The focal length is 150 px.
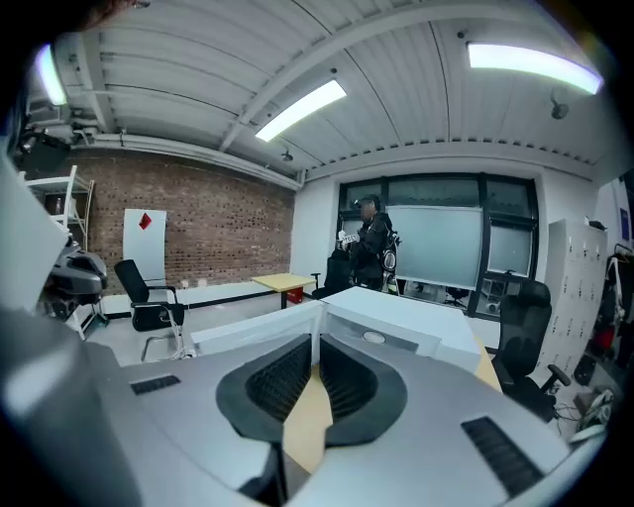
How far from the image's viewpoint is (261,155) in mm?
2609

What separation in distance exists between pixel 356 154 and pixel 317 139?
2.693ft

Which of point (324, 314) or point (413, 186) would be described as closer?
point (324, 314)

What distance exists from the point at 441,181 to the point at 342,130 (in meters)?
1.90

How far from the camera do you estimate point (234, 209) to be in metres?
2.63

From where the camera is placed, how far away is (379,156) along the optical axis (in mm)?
2224

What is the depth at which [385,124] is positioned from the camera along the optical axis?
1545 millimetres

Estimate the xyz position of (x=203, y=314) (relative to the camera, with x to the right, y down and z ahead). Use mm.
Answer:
(-1860, 945, 2076)

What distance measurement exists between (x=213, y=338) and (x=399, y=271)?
287.9 centimetres

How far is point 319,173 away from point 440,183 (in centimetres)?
240.9

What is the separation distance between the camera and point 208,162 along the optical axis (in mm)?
2100

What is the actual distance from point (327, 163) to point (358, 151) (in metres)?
0.77

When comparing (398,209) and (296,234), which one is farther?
(296,234)

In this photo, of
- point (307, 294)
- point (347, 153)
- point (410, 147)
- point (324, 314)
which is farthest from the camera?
point (307, 294)

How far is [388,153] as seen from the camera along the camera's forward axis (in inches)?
83.41

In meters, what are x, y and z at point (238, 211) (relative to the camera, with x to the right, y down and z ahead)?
(-1.515, -0.914, 2.696)

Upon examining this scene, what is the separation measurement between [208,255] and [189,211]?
2.771ft

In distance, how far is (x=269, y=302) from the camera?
299.5 cm

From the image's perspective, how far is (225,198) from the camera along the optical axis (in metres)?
2.47

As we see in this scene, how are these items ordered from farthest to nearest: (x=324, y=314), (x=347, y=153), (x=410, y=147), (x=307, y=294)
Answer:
(x=307, y=294)
(x=347, y=153)
(x=410, y=147)
(x=324, y=314)

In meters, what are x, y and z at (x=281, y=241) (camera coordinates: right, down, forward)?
(-0.813, -0.404, 3.585)

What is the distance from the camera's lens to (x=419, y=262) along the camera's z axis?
230.7cm

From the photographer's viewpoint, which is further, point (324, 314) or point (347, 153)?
point (347, 153)
